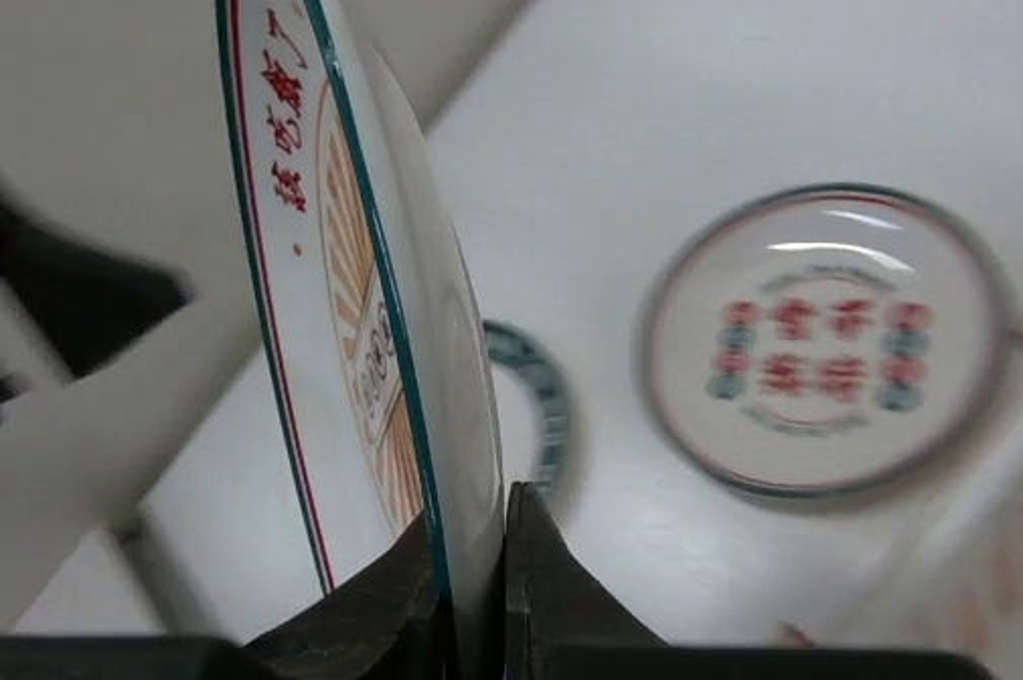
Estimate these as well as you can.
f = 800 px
The distance between the lens and the red-character plate at <823, 349> is forty-six centimetres.
The breadth of the red-character plate at <823, 349> is about twenty centimetres.
